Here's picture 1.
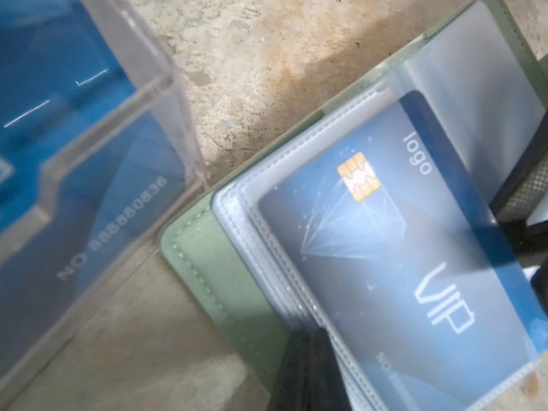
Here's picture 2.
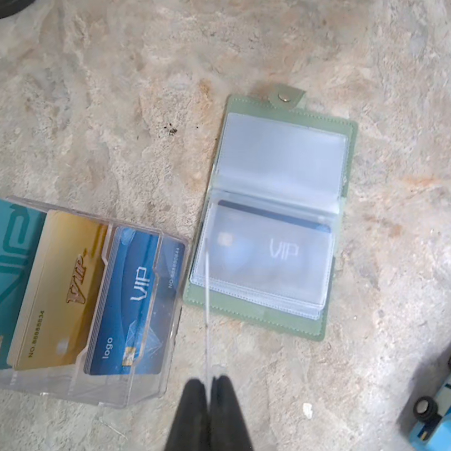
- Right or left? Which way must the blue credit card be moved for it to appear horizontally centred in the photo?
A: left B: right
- B
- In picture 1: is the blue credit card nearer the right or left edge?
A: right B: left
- A
